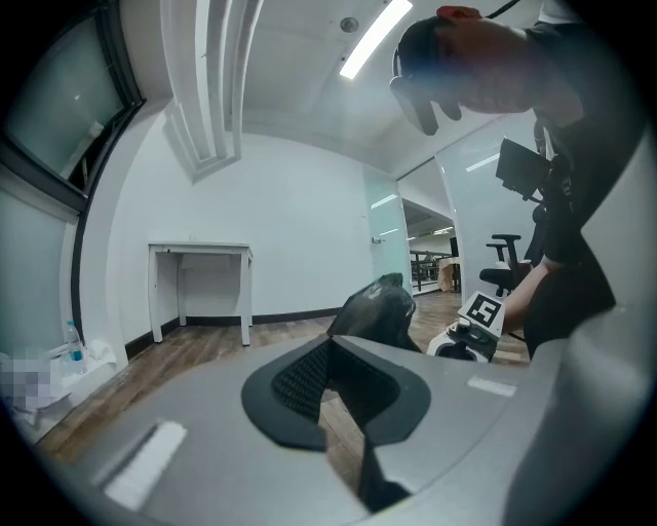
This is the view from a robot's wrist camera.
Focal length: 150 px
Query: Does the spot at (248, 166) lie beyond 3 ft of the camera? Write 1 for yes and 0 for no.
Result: 1
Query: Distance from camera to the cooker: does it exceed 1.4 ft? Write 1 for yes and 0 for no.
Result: I don't see the cooker anywhere in the frame.
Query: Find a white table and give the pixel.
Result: (200, 249)
